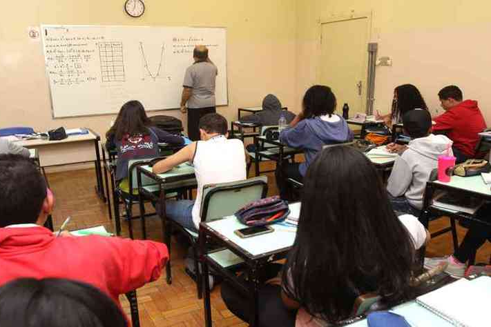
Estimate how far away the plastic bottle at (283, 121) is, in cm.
488.5
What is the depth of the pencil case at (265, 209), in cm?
185.8
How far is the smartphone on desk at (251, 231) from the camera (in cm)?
176.5
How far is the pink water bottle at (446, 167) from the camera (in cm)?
239.8
